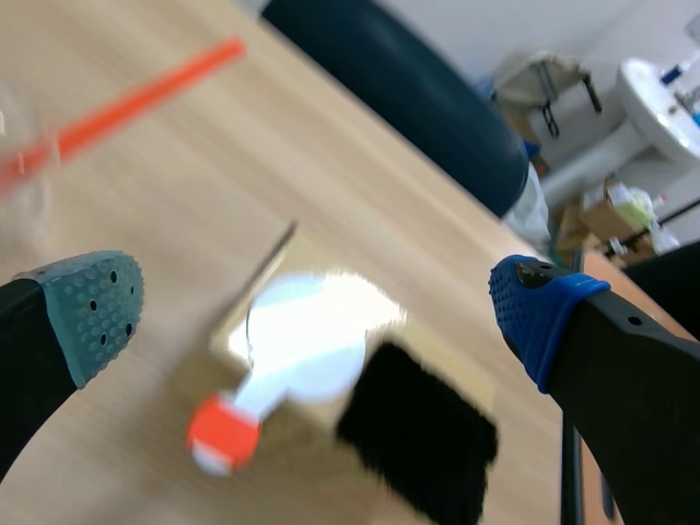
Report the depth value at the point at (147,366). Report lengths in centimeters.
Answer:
About 28.1 centimeters.
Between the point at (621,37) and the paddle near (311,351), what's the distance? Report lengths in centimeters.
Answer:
About 257.0 centimeters.
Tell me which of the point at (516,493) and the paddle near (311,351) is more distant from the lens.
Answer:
The point at (516,493).
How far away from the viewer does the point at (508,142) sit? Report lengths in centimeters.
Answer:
About 59.7 centimeters.
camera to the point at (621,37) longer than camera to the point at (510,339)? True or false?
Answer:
True.
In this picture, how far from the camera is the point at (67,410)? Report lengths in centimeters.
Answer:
About 24.8 centimeters.
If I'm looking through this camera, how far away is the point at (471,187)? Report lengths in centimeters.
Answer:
About 60.0 centimeters.
